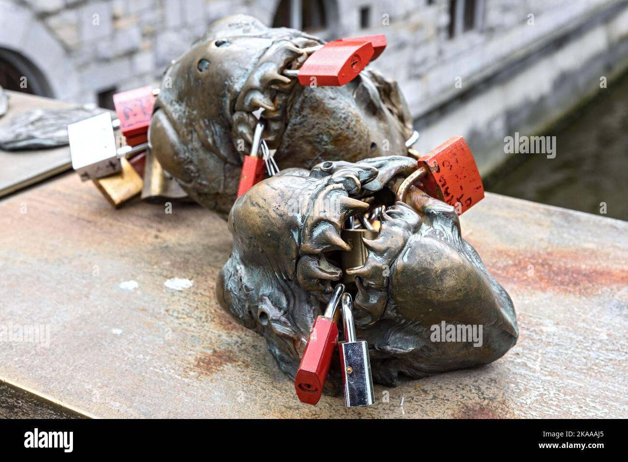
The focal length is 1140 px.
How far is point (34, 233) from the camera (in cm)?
101.1
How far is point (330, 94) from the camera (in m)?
0.845
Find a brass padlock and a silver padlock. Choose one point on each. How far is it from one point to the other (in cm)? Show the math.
Brass padlock: at (355, 246), depth ≈ 74.6 cm
Silver padlock: at (354, 361), depth ≈ 68.9 cm
Difference in the image plane ≈ 6.9 cm
Depth difference = 74.6 - 68.9 = 5.7 cm
Total distance = √(difference in the image plane² + depth difference²) = √(6.9² + 5.7²) = 8.9 cm
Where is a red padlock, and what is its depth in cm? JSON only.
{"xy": [318, 352], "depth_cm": 69.0}
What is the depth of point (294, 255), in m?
0.723
